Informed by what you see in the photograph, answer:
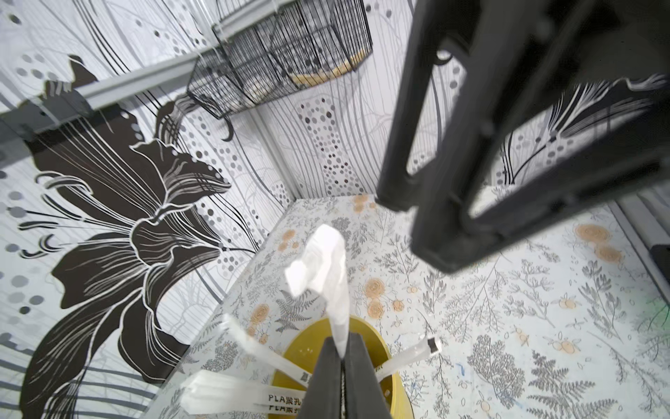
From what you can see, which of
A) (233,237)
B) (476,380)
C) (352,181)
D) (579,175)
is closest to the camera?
(579,175)

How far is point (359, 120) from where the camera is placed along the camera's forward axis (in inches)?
23.23

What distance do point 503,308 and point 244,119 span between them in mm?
687

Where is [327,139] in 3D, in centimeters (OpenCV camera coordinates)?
(-3.2, -18.5, 65.4)

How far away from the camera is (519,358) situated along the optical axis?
0.295 metres

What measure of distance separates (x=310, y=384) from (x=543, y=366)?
355 millimetres

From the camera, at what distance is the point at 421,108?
8.8 cm

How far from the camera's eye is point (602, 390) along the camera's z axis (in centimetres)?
25.2

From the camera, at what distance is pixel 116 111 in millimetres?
412

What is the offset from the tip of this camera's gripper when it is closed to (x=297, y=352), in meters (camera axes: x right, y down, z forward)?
(-0.043, 0.084, 0.144)

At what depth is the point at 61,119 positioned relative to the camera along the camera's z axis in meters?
0.328

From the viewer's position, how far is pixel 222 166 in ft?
1.937

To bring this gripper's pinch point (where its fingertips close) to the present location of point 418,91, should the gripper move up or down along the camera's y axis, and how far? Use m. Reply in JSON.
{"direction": "up", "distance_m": 0.091}

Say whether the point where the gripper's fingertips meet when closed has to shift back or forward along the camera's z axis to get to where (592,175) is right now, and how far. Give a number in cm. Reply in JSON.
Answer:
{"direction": "back", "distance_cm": 4.3}

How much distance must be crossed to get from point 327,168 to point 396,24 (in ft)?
1.216

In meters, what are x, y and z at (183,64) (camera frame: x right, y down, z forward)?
(-0.321, -0.282, 0.486)

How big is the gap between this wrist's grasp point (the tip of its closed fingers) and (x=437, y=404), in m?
0.284

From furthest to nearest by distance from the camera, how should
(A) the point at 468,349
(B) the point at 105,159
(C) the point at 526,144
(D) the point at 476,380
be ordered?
(C) the point at 526,144 > (B) the point at 105,159 > (A) the point at 468,349 > (D) the point at 476,380

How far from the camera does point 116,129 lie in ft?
1.349

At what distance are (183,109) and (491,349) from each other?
68.6 cm

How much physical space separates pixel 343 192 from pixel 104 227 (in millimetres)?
548

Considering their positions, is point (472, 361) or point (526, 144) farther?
point (526, 144)

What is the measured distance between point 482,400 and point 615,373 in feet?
0.465

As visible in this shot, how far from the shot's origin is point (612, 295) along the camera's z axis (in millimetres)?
311

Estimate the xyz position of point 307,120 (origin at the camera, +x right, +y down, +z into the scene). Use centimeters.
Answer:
(-8.7, -22.7, 63.9)

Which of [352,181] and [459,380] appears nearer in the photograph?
[459,380]

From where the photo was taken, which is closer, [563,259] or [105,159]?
[563,259]
